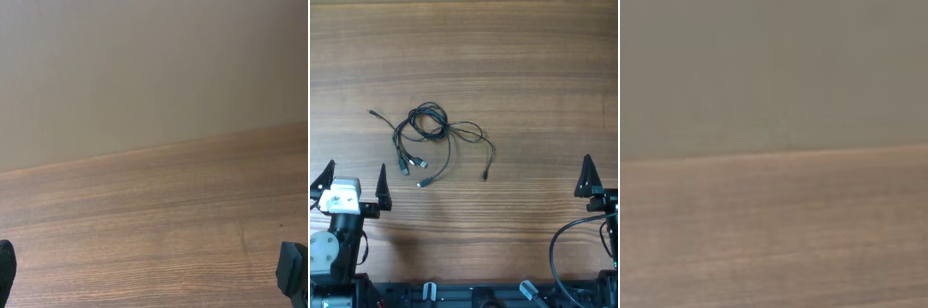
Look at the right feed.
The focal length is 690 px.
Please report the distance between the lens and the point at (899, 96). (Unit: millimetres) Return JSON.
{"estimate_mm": 607}
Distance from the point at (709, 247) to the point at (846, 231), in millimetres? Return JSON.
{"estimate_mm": 97}
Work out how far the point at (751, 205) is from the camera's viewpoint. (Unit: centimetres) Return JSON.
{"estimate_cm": 54.3}
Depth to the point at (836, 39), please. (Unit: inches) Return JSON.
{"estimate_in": 23.4}
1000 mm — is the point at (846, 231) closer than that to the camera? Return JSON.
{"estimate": true}
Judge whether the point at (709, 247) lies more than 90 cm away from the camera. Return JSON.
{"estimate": false}
